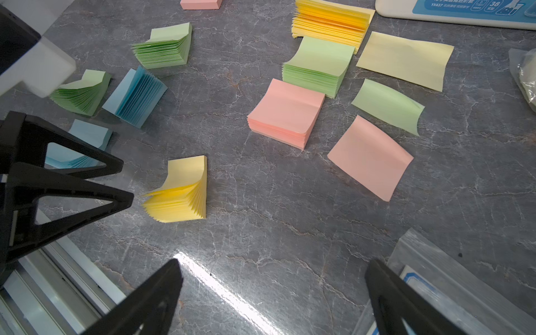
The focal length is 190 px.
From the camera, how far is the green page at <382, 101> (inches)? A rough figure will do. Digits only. 9
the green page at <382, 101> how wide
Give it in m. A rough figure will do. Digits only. 0.04
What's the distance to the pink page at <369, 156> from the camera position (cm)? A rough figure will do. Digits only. 22
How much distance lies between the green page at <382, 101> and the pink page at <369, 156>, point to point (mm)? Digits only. 74
